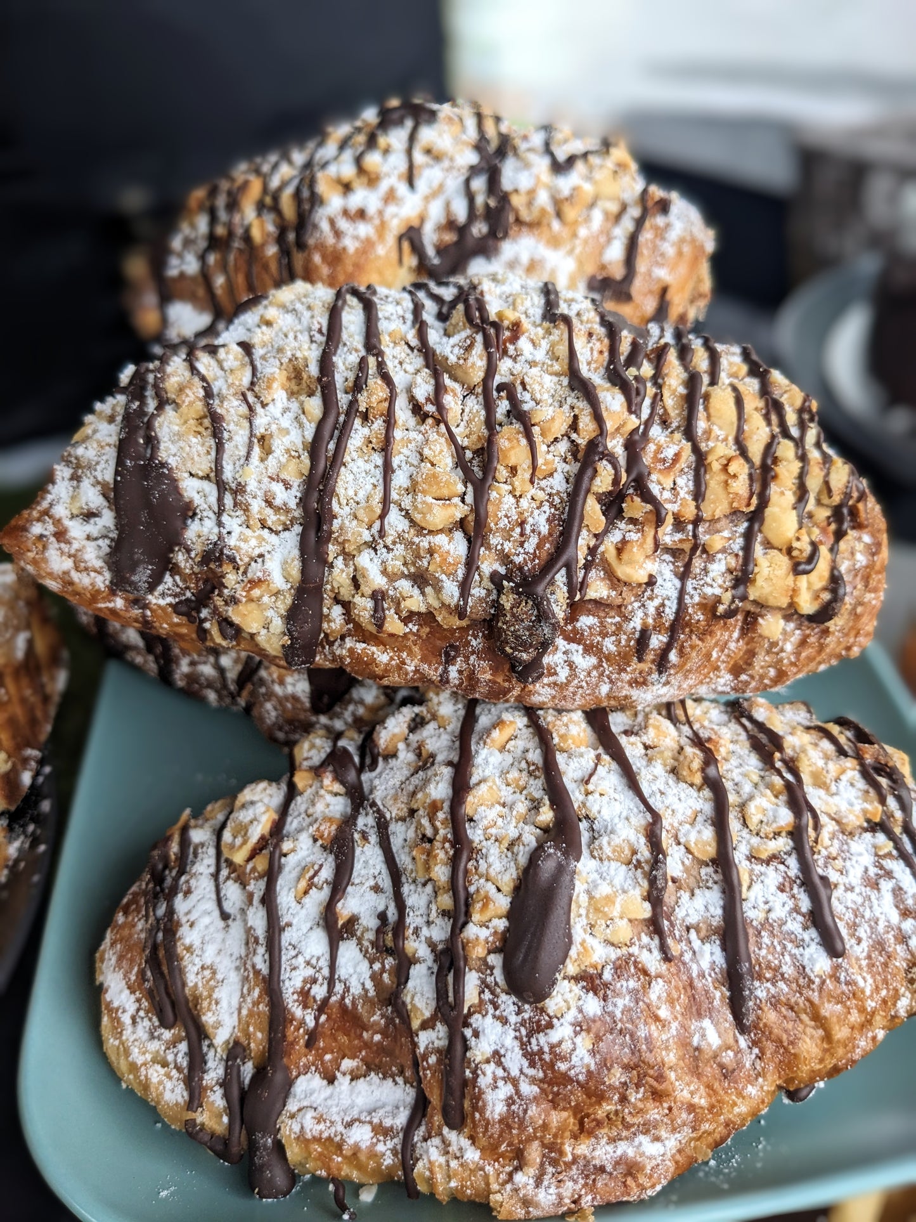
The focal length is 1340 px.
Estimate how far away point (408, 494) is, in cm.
22.4
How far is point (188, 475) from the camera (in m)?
0.228
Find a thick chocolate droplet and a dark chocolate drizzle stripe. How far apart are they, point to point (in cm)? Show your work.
Thick chocolate droplet: at (540, 924), depth ~ 21.6 cm
Dark chocolate drizzle stripe: at (454, 935), depth ~ 22.0 cm
Gap in the image plane ~ 1.4 cm
Depth gap = 22.0 - 21.6 = 0.4 cm
Distance = sqrt(gap in the image plane**2 + depth gap**2) = sqrt(1.4**2 + 0.4**2) = 1.5 cm
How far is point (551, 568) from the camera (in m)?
0.221
